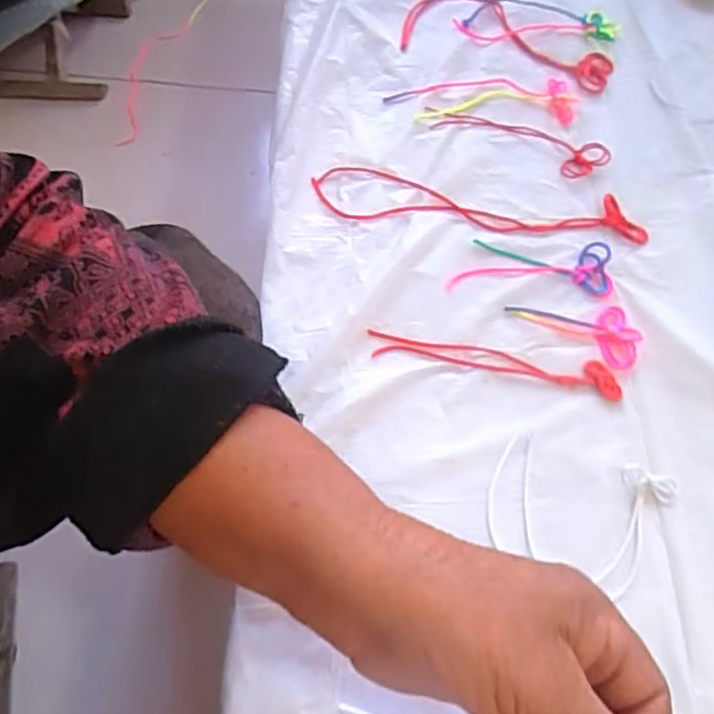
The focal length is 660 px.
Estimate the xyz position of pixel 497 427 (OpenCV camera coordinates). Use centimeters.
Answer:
(8.0, 3.9, 37.0)

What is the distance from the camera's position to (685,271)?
406 millimetres

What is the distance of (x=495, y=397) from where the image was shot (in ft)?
1.241

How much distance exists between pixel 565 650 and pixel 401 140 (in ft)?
1.135

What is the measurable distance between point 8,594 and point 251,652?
0.519 m

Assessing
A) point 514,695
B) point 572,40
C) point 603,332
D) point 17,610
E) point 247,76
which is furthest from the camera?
point 247,76

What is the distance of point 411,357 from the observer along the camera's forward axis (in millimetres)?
389

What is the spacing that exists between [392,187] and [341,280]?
82 mm

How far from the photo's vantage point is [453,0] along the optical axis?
20.15 inches

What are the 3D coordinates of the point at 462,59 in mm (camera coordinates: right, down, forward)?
(81, -229, 484)

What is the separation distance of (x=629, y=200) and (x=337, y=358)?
0.230 metres

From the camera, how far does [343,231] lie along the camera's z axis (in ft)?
1.395

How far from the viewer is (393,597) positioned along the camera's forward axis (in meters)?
0.215

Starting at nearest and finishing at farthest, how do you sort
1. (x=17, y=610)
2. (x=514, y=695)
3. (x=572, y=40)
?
1. (x=514, y=695)
2. (x=572, y=40)
3. (x=17, y=610)

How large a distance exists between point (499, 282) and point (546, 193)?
0.081 metres

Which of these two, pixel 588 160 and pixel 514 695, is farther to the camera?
pixel 588 160

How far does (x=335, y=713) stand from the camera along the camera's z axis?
12.56 inches

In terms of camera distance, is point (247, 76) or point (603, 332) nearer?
point (603, 332)

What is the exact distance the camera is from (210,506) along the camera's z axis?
23.9cm

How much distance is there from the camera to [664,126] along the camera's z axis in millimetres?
452

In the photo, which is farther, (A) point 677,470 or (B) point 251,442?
(A) point 677,470

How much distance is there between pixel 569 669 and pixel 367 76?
1.366 ft

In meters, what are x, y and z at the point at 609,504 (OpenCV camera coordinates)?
(0.137, 0.079, 0.352)
